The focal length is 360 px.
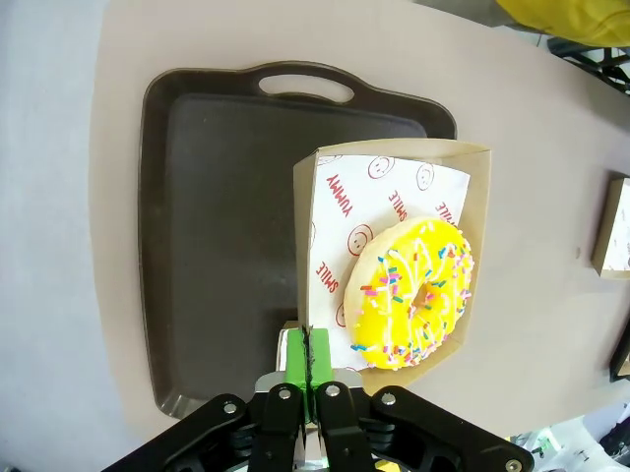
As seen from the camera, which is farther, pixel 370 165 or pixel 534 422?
pixel 534 422

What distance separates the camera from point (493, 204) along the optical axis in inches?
14.18

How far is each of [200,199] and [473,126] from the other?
0.939 ft

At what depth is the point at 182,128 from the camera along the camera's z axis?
1.003ft

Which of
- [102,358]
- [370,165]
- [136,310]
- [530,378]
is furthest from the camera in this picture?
[102,358]

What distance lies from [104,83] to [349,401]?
1.151 feet

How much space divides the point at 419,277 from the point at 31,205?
4.900 ft

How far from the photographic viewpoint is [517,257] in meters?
0.39

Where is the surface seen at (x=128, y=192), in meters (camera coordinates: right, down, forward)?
(-0.185, -0.048, 0.320)

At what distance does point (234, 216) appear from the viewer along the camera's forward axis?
33.6cm

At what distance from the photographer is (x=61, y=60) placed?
3.086 ft

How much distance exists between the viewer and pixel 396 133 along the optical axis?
326 millimetres

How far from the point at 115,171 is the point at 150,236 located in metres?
0.08

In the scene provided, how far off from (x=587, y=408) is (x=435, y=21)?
30.04 inches

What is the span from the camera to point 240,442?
89mm

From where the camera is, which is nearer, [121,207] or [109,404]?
[121,207]

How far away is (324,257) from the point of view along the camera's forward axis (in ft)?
0.50

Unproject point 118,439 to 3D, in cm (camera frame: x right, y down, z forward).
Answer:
(-102.9, 104.5, 146.5)

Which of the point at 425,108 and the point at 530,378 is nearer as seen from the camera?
the point at 425,108

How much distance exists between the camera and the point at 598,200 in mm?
375

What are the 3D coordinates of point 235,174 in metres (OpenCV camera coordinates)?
(-0.073, -0.062, 0.324)

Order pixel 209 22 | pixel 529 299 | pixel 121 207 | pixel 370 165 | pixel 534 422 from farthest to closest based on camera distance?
pixel 534 422
pixel 529 299
pixel 121 207
pixel 209 22
pixel 370 165

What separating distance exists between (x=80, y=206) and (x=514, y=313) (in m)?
1.35
